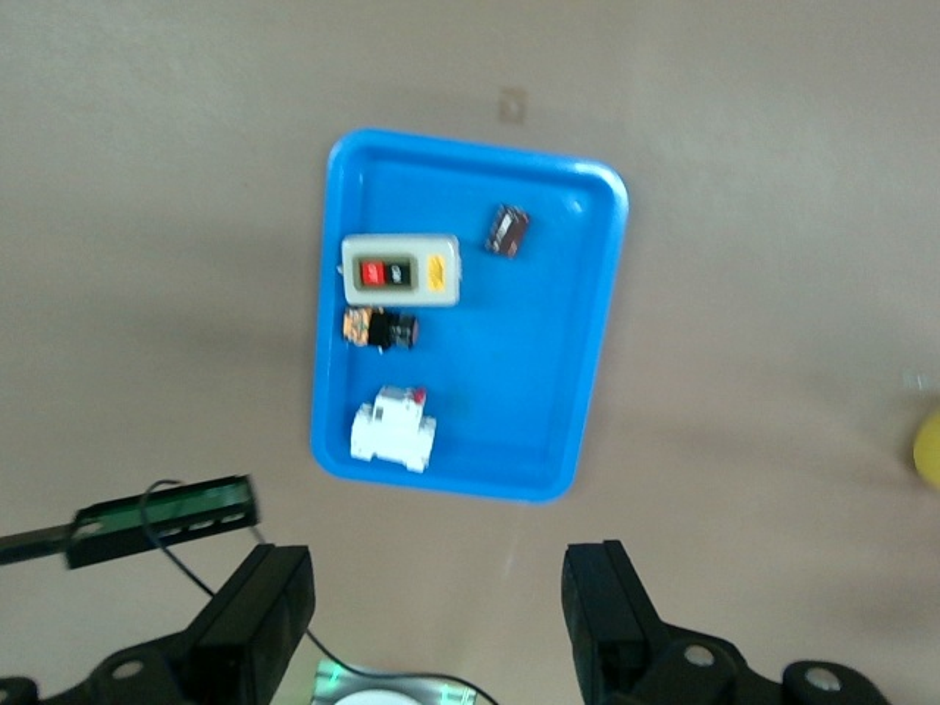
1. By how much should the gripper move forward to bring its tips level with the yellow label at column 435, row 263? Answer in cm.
approximately 33.6 cm
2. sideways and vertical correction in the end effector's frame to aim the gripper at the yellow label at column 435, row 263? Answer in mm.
left 24 mm; up 115 mm
